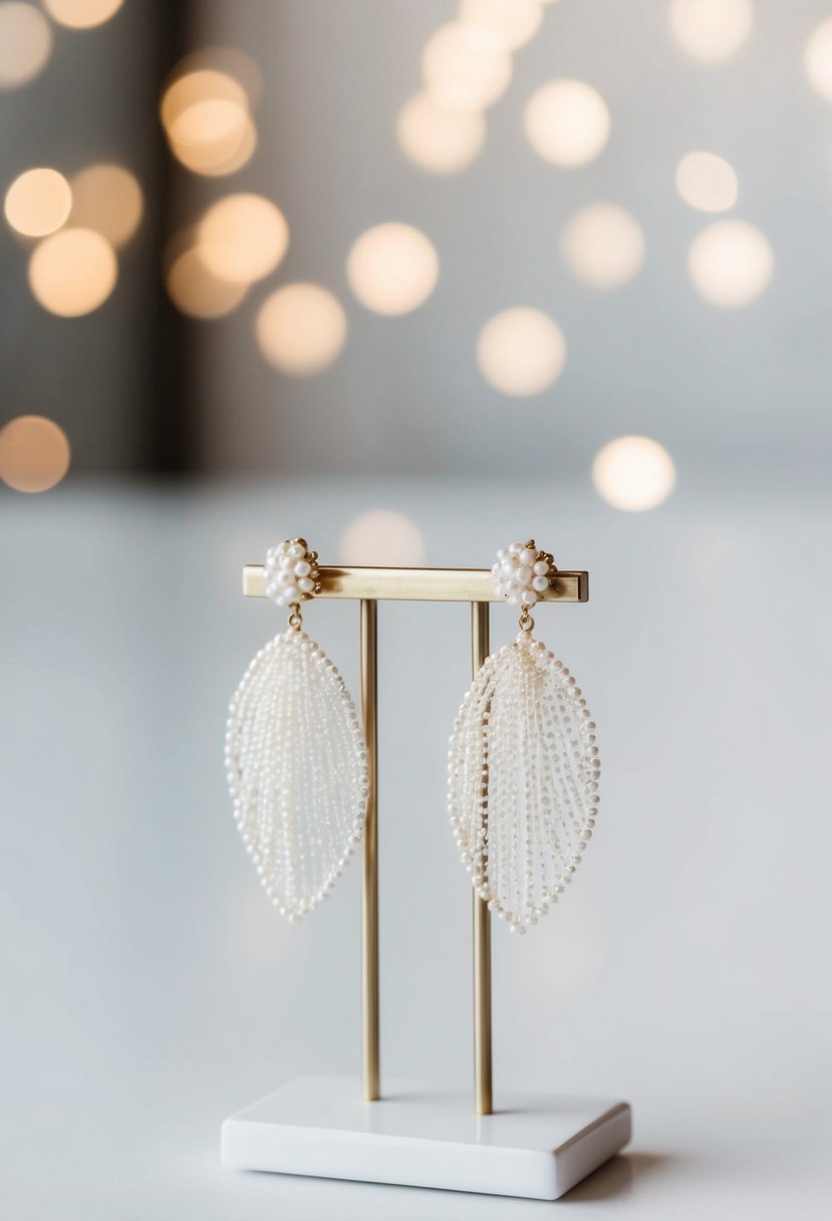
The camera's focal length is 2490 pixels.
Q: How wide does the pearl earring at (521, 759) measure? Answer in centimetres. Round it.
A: 3 centimetres or so.
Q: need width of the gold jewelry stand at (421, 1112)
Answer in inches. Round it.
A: roughly 3 inches
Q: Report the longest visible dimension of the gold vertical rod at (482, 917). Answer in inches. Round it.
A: Roughly 4 inches.
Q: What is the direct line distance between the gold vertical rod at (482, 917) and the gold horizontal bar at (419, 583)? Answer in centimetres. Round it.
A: Somewhere around 6 centimetres.
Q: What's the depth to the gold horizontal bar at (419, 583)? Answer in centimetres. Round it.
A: Looks like 46 centimetres.
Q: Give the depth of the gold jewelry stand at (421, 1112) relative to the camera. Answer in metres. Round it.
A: 0.46 metres or so.
